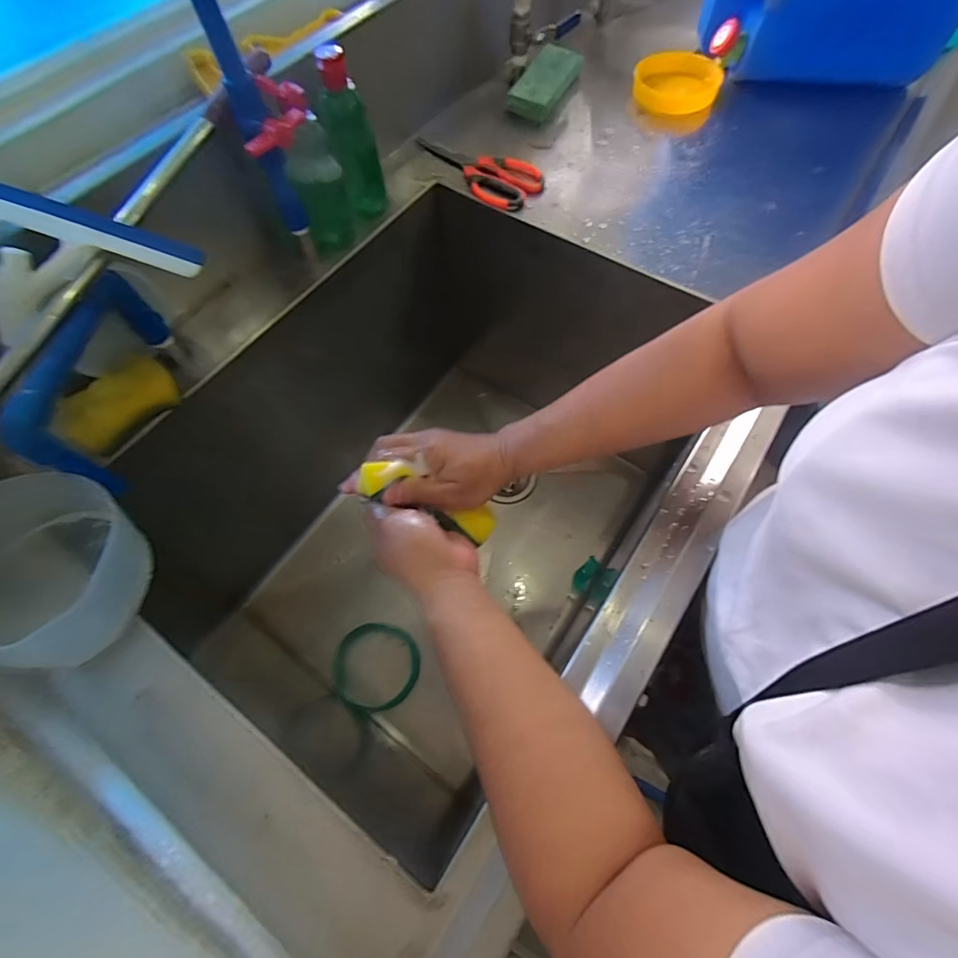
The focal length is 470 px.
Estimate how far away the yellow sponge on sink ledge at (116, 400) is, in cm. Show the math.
Edge pixels: (63, 440), (167, 366)
Real size ≈ 12.7 cm
Size in pixels = √((167 − 63)² + (440 − 366)²) = 128 px
Distance from the camera = focal length × real size ÷ size in pixels = 470 × 12.7 ÷ 128 = 46.6 cm
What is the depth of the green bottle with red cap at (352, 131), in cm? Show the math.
Edge pixels: (317, 48), (380, 216)
Real size ≈ 20.6 cm
Size in pixels = √((380 − 317)² + (216 − 48)²) = 179 px
Distance from the camera = focal length × real size ÷ size in pixels = 470 × 20.6 ÷ 179 = 54.1 cm
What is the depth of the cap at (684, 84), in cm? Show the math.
Edge pixels: (632, 82), (723, 82)
Real size ≈ 13.7 cm
Size in pixels = 723 − 632 = 91 px
Distance from the camera = focal length × real size ÷ size in pixels = 470 × 13.7 ÷ 91 = 70.8 cm
